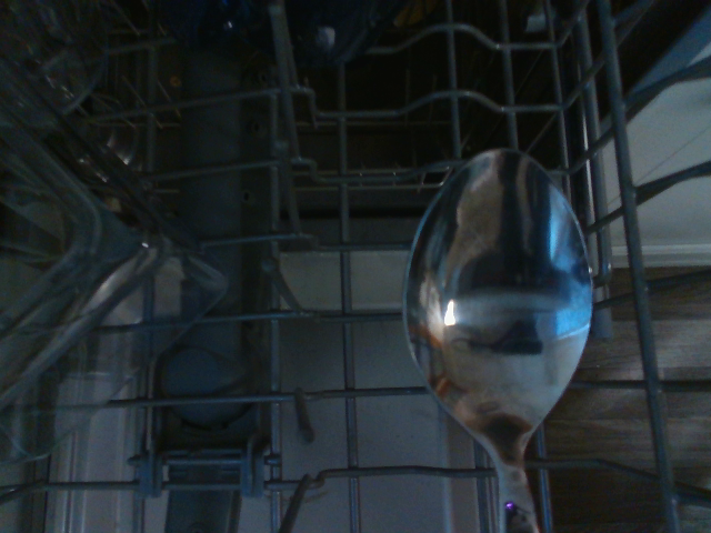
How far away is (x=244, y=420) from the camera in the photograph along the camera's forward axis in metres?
0.263

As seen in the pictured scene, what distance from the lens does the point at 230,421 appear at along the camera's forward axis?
0.861ft

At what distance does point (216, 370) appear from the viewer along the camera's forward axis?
259 millimetres

